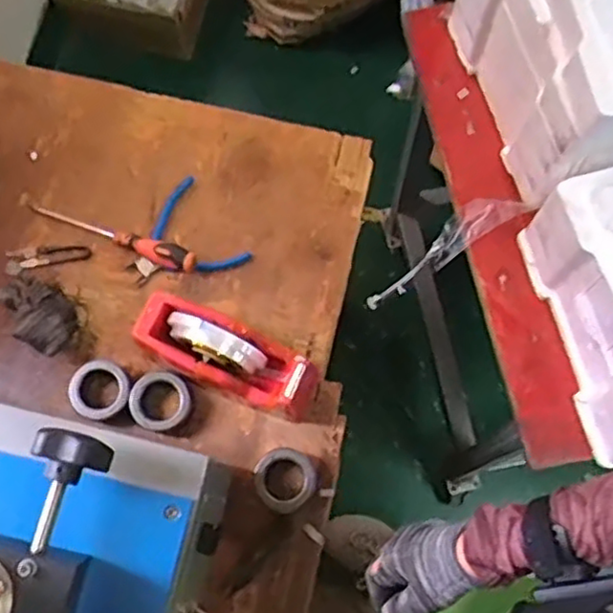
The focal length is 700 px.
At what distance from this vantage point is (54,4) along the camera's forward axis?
58.60 inches

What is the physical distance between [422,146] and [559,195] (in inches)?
20.38

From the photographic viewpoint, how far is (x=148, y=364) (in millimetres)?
824

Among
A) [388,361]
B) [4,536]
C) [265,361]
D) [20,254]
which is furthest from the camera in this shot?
[388,361]

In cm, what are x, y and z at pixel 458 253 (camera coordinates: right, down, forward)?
(18.3, -6.3, 84.7)

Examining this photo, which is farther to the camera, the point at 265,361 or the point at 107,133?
the point at 107,133

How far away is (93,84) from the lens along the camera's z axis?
2.955 feet

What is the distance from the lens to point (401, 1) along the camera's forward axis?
1.432 m

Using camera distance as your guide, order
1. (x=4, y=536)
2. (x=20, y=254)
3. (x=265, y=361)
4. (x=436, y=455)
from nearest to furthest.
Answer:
(x=4, y=536) < (x=265, y=361) < (x=20, y=254) < (x=436, y=455)

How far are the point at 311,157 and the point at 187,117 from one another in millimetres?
164

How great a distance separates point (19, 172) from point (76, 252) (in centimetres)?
13.2

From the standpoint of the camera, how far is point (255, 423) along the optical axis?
803 millimetres

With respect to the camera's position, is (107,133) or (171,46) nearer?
(107,133)

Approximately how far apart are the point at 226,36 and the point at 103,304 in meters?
0.990

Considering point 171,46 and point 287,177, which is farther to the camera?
point 171,46

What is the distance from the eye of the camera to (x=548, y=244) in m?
0.768

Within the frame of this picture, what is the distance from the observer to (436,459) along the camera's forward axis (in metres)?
1.283

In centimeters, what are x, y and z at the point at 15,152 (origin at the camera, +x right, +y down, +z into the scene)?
(-36.6, -19.4, 88.8)

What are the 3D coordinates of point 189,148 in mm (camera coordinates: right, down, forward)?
(-146, -197, 881)

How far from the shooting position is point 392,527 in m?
1.379

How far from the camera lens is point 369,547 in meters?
1.301

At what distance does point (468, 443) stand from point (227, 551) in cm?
55.3

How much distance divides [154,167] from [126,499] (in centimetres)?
44.2
